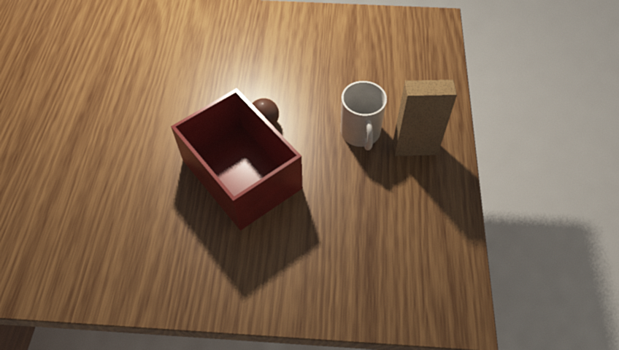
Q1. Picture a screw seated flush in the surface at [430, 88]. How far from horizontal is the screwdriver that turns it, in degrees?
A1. 90

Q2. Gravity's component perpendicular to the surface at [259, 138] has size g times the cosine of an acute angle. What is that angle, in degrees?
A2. 89

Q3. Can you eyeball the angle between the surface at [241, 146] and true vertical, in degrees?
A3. 90

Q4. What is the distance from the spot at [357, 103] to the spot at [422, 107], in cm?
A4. 16.2

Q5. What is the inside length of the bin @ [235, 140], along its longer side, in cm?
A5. 17.0

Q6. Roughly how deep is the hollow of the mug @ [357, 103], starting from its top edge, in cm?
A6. 8.7

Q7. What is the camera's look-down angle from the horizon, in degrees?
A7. 57

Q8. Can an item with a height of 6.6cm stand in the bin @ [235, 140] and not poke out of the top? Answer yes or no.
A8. Yes

